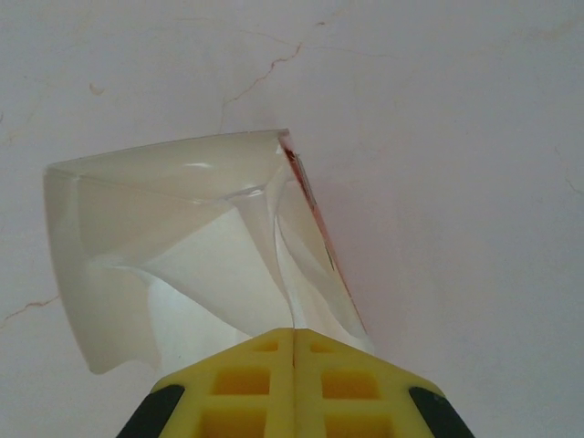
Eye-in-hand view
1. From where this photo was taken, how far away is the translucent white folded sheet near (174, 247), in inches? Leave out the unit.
7.9
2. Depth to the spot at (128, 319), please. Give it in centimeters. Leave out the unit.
19.8
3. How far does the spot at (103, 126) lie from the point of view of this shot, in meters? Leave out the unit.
0.200
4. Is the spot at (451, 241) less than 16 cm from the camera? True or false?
false
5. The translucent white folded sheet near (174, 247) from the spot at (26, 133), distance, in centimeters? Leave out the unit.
10.4
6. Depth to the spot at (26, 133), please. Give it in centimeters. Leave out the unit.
19.8
